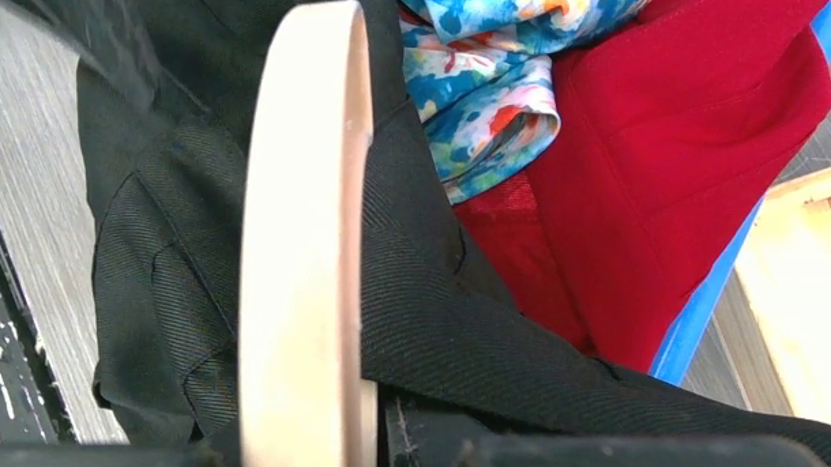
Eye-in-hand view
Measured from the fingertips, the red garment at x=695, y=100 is 20 centimeters away.
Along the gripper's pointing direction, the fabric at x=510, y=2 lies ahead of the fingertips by 17 centimeters.
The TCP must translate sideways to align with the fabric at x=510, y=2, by 6 centimeters right.
